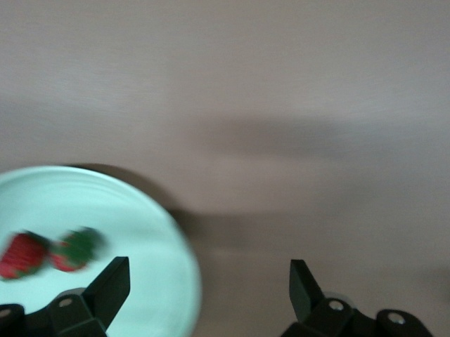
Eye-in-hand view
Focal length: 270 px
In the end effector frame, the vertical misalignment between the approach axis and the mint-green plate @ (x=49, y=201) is 0.03 m up.
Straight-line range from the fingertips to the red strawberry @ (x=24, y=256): 0.15 m.
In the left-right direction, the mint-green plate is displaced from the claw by 0.13 m left.
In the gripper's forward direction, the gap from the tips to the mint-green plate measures 0.05 m.
